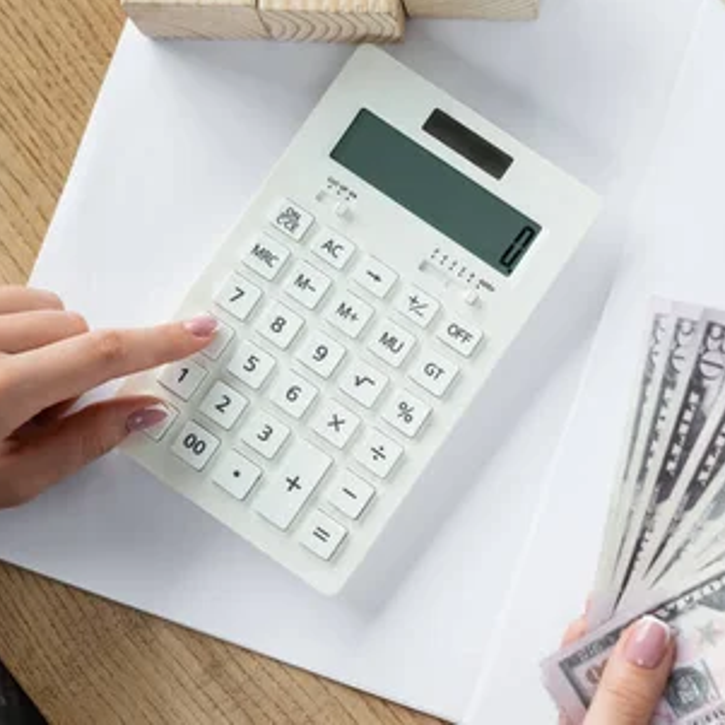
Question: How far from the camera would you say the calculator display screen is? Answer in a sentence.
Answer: From the viewpoint of this photo, the calculator display screen is 72.7 centimeters away.

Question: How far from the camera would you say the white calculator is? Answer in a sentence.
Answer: From the viewpoint of this photo, the white calculator is 72.1 centimeters away.

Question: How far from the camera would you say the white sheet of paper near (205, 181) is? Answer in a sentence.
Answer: From the viewpoint of this photo, the white sheet of paper near (205, 181) is 74.2 centimeters away.

